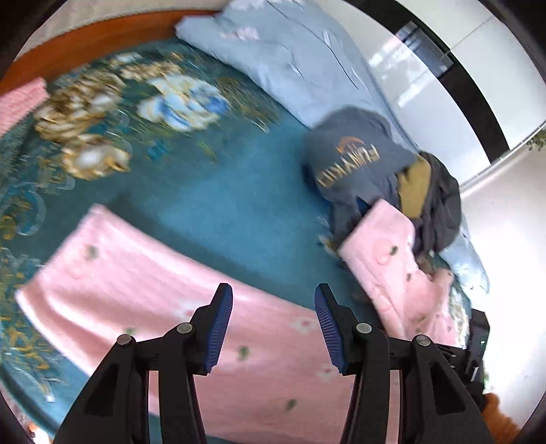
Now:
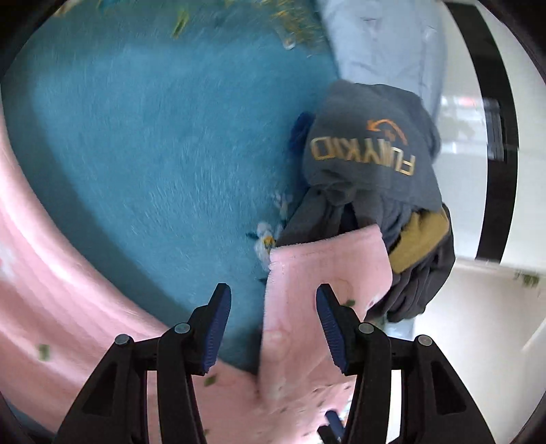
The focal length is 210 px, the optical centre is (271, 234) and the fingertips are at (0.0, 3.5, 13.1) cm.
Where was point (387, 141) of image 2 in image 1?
[353, 151]
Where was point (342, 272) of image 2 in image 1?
[376, 234]
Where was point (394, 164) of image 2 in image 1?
[365, 160]
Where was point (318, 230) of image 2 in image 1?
[351, 221]
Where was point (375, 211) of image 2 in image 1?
[374, 190]
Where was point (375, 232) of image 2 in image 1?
[382, 203]
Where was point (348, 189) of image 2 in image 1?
[351, 190]
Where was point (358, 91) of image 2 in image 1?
[320, 134]
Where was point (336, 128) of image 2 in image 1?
[324, 164]
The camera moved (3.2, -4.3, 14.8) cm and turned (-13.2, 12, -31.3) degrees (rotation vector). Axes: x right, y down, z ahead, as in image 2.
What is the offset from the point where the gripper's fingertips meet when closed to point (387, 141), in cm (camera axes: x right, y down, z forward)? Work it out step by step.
Match in image 1: (353, 151)
Lens distortion: noticeable, but triangulation still works here
Corrected for the turn = (353, 151) rotated by (13.2, -12, 31.3) degrees = (356, 147)
Disparity in x = 356 − 387 = -31 px
Pixels from centre = 356 − 271 = 85 px
Depth = (focal length × move right − pixels from centre × move ahead) / disparity = (210 × 3.2 − 85 × 14.8) / (-31) = (672 − 1258) / (-31) = -586 / (-31) = 18.9 cm
Right of the camera ≈ 12.7 cm
Down from the camera ≈ -10.3 cm
Offset = (right, down, depth) − fingertips = (12.7, -10.3, 18.9) − (0.0, 3.5, 13.1) = (12.7, -13.8, 5.8) cm
Is that point where the fingertips would close? no
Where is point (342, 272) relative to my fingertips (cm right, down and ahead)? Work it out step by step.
Match in image 1: (376, 234)
Lens distortion: too large to triangulate
Depth ≈ 21.3 cm
Right of the camera ≈ 7.6 cm
Down from the camera ≈ 4.0 cm
Offset = (right, down, depth) − fingertips = (7.6, 4.0, 21.3) − (0.0, 3.5, 13.1) = (7.6, 0.5, 8.2) cm
Is that point where the fingertips would close? no
